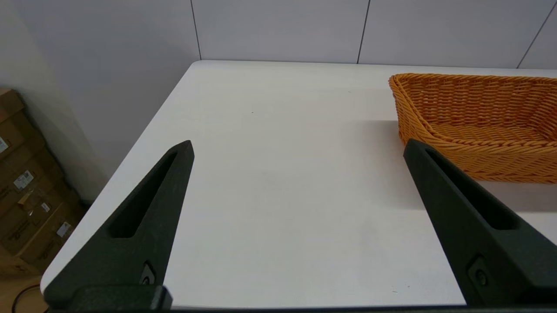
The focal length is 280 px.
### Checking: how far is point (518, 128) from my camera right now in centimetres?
49.0

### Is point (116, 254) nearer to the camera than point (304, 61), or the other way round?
point (116, 254)

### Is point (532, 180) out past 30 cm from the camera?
yep

